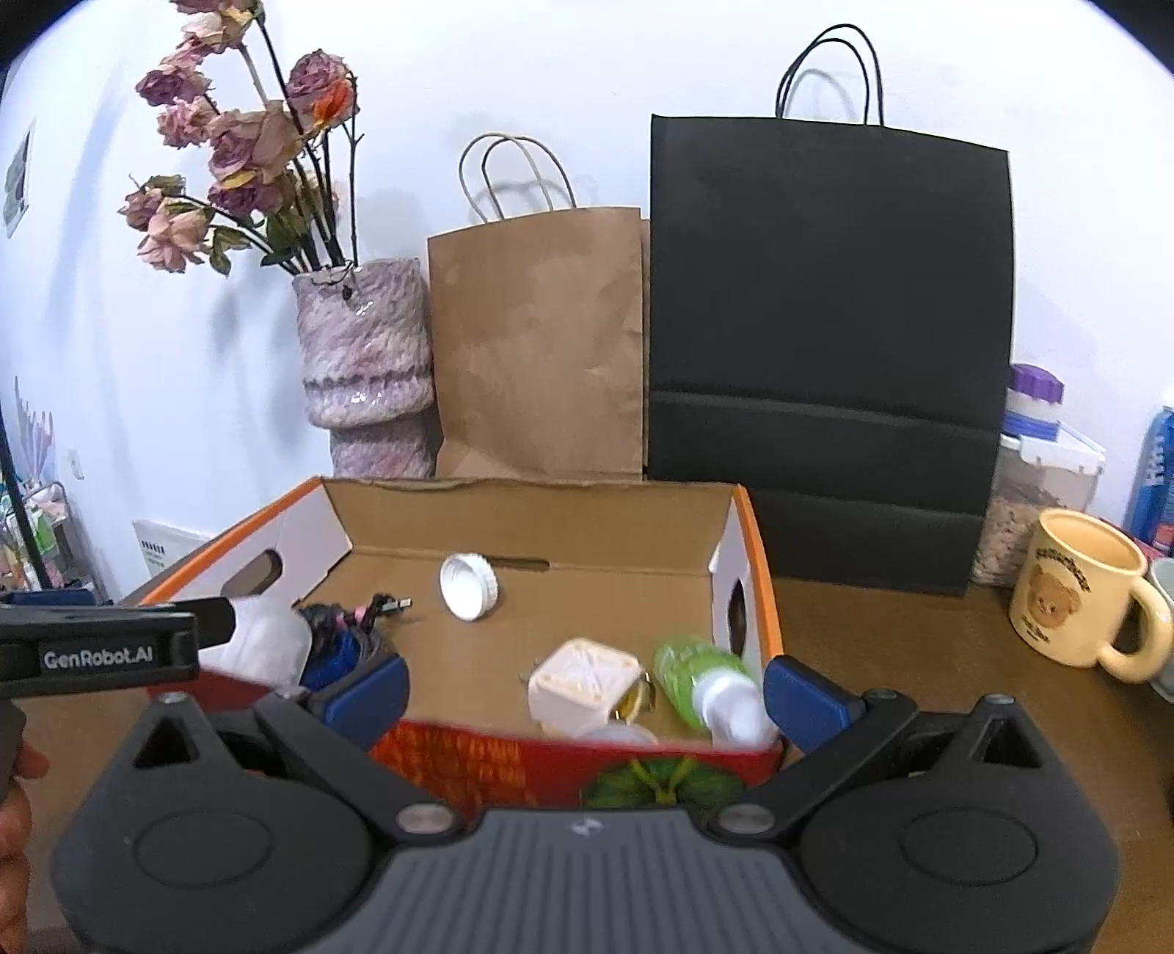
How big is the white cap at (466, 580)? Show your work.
Real size ≈ 4.4 cm
Edges: (455, 554), (483, 617)
Size in the image = √((483 - 455)² + (617 - 554)²) = 69 px
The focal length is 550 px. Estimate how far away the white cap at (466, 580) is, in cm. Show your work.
Depth = focal length · real size / size in the image = 550 · 4.4 / 69 = 35.1 cm
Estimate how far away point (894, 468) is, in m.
0.329
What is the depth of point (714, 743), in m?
0.166
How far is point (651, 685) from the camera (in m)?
0.280
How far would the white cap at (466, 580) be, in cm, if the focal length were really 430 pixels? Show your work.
Depth = focal length · real size / size in the image = 430 · 4.4 / 69 = 27.4 cm
